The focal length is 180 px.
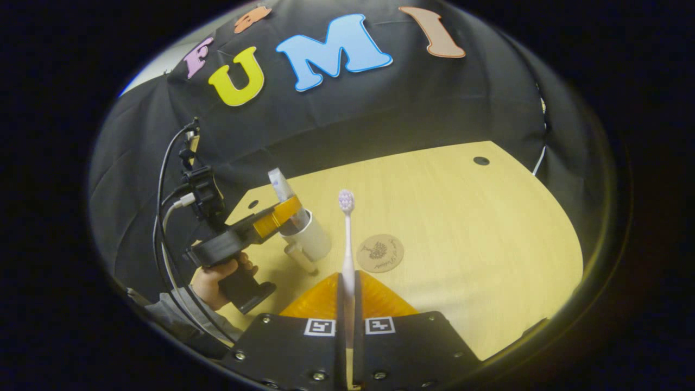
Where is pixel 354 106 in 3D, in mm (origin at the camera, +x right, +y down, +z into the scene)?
(19, -333, 470)

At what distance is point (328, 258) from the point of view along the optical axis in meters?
0.336

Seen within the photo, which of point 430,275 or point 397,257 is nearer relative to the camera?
point 430,275

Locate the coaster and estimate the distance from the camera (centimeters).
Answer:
[381, 253], 30.6 centimeters

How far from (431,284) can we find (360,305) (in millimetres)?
209

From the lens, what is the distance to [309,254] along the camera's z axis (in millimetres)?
317

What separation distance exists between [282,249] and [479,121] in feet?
2.457

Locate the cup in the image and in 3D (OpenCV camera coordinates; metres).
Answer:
[308, 239], at (-0.072, 0.079, 0.298)

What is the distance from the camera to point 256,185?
0.772 metres

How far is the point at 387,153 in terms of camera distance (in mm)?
581

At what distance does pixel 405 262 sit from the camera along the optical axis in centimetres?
28.2

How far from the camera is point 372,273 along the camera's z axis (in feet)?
0.928

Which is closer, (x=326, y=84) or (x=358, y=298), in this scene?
(x=358, y=298)

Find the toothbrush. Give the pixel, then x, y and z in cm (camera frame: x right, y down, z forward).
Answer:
(347, 247), at (-0.1, 4.7, 14.8)

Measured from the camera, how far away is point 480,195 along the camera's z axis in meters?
0.339

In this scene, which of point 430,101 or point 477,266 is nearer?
point 477,266

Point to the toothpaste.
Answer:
[282, 191]

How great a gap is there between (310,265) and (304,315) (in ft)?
0.712

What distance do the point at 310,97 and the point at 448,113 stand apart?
445 mm

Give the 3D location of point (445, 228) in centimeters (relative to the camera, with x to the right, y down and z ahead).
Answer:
(19.5, 6.6, 30.8)

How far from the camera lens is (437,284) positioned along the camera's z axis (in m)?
0.226
